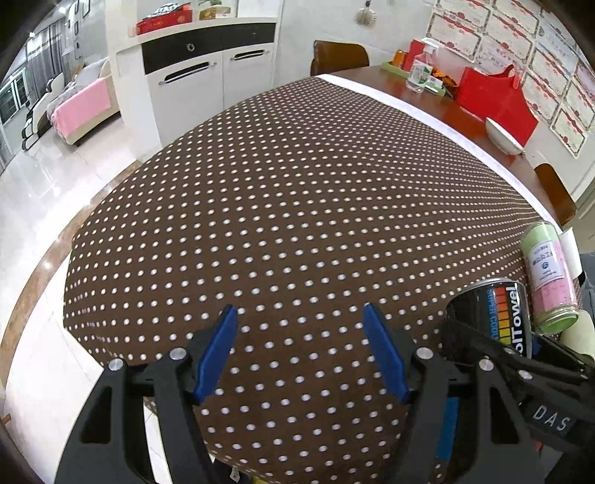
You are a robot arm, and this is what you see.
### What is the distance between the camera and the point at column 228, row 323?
About 9.8 cm.

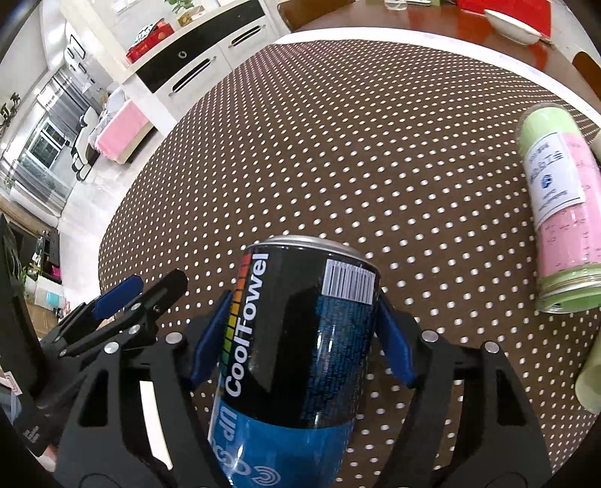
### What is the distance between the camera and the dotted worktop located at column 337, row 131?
About 17.0 cm.

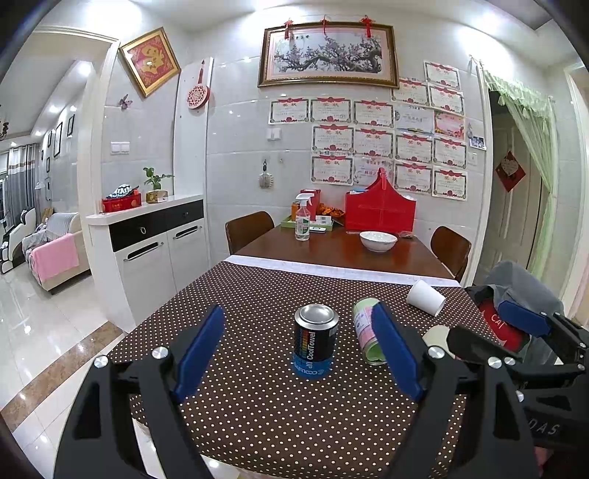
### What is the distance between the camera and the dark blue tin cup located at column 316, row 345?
About 26.9 cm.

